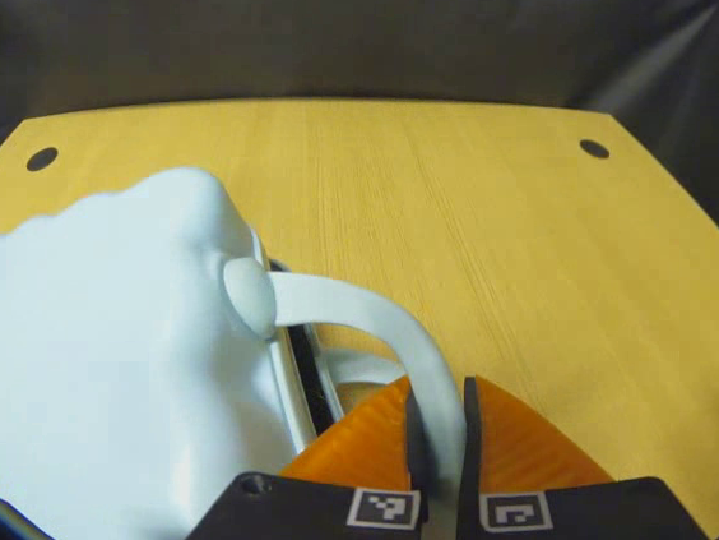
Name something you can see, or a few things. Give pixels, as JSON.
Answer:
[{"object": "suitcase lid", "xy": [111, 374]}]

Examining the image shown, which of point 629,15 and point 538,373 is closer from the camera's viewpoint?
point 538,373

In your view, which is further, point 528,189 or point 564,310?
point 528,189

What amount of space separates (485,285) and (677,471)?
282 mm

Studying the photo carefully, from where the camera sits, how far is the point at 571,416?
28.7 cm

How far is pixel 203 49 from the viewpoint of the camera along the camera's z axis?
1.514ft

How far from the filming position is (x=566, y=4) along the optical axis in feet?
1.394

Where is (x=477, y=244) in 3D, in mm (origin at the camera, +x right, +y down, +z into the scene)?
(121, -29, 407)

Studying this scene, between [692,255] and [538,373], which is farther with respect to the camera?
[692,255]

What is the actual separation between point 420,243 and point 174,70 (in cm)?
45.1

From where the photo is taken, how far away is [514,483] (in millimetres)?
79

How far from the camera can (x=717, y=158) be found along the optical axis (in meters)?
0.567

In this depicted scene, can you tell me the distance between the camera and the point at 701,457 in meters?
0.243

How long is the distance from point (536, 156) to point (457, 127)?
128 millimetres

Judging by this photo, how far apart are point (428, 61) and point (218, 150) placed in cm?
33.4

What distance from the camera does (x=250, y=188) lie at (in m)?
0.439

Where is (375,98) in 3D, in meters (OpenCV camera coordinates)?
(0.015, -0.299, 0.584)

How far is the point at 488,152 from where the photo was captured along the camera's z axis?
1.703 feet
